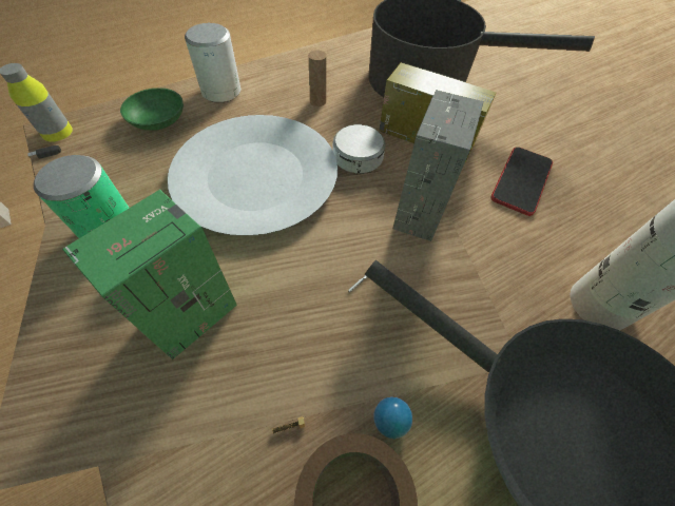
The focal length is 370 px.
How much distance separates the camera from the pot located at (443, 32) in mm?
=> It's 755 mm away.
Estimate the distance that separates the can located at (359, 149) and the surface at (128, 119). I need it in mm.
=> 398 mm or so.
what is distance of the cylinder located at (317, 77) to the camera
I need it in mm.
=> Maybe 649 mm.
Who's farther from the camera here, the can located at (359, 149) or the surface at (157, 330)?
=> The farther one is the can located at (359, 149).
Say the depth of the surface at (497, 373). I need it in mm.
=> 402 mm, roughly.
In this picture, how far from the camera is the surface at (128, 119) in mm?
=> The surface at (128, 119) sits about 631 mm away.
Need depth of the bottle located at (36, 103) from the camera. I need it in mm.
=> Approximately 570 mm.
